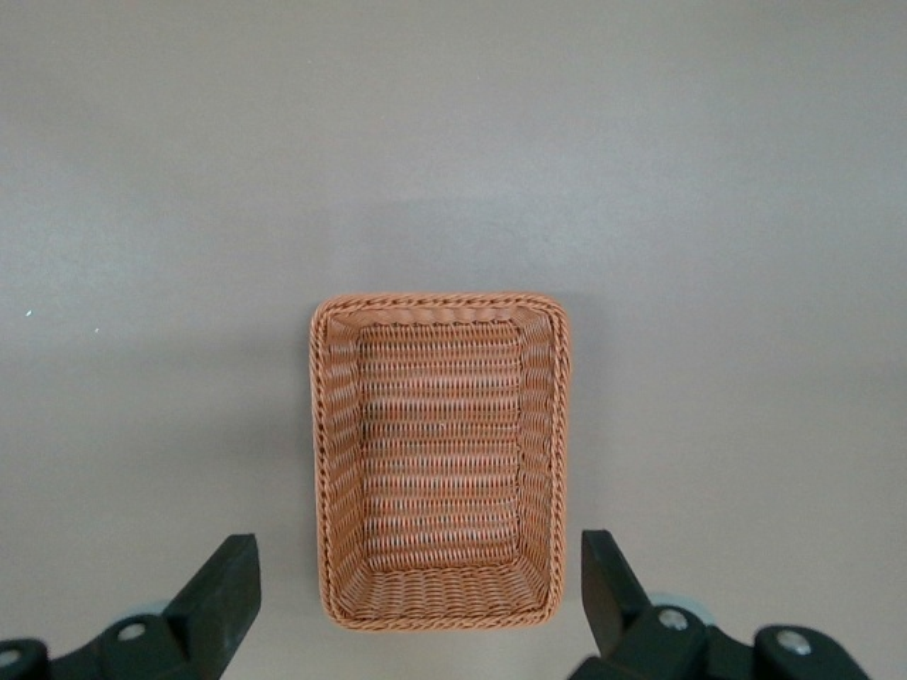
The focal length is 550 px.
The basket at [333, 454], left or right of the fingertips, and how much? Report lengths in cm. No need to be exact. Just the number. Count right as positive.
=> -11
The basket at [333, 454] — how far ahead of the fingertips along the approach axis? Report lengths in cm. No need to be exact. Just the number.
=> 36
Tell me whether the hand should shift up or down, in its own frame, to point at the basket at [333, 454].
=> down
